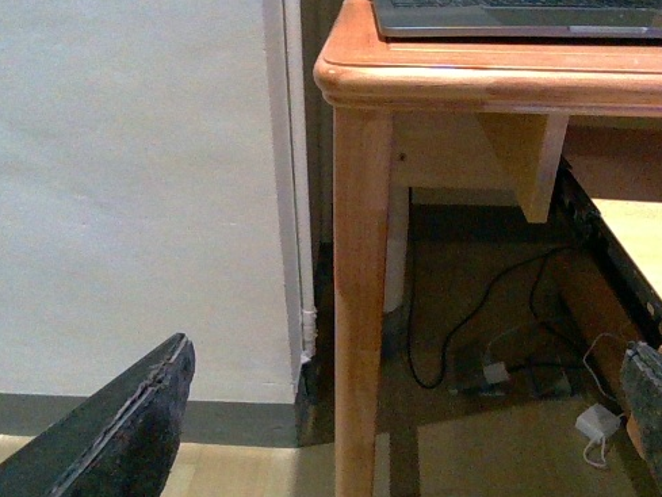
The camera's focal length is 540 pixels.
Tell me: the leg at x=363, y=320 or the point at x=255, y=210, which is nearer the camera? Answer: The leg at x=363, y=320.
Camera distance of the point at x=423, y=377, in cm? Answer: 114.4 centimetres.
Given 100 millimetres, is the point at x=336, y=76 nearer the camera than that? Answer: No.
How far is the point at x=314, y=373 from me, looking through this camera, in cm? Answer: 101.8 centimetres.
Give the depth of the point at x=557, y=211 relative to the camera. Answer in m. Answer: 0.364 metres.
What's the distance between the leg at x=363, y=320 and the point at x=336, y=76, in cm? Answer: 19.6 centimetres.
